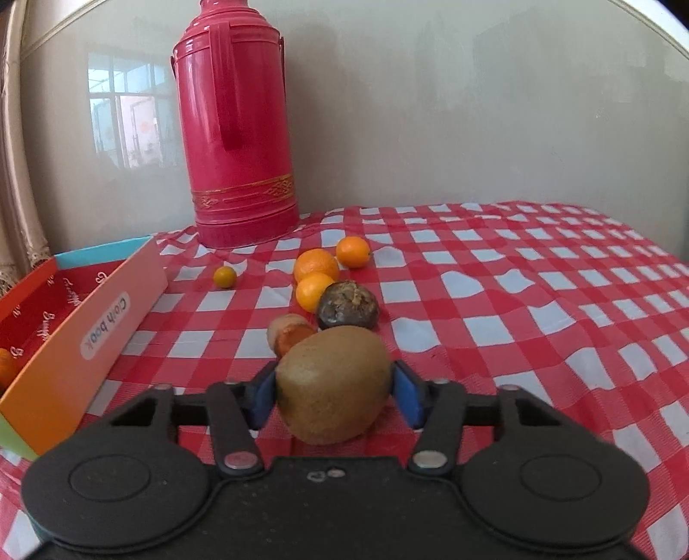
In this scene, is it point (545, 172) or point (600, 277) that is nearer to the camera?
point (600, 277)

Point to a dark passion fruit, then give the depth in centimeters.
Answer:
(348, 305), 20.6 centimeters

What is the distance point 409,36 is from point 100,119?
1.902ft

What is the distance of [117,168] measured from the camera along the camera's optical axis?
1.549 feet

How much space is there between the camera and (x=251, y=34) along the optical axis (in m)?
0.277

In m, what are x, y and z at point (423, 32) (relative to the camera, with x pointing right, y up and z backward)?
(0.141, 0.422, -0.378)

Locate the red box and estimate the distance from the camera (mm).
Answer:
(86, 328), 170 mm

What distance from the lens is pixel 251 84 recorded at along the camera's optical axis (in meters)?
0.308

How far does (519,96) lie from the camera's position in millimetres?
420

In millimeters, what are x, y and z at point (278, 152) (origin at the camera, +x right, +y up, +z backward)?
(-74, 177, -375)

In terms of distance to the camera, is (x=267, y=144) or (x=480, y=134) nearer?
(x=267, y=144)

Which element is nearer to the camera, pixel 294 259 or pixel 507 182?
pixel 294 259

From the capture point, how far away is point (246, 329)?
0.237 meters

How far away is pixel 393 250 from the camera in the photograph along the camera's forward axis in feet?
1.111

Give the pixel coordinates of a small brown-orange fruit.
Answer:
(290, 335)

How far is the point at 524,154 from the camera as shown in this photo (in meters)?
0.471

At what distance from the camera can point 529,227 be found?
39.0 cm

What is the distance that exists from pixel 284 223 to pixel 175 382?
0.275 meters

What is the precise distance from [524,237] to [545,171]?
254 millimetres

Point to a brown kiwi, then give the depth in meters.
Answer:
[334,384], 0.112 meters

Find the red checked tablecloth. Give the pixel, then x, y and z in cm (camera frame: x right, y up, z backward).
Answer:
(517, 310), at (14.1, -1.4, -22.3)

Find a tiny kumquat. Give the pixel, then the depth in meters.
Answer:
[225, 277], 0.291 meters

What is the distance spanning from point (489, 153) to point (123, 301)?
0.566m
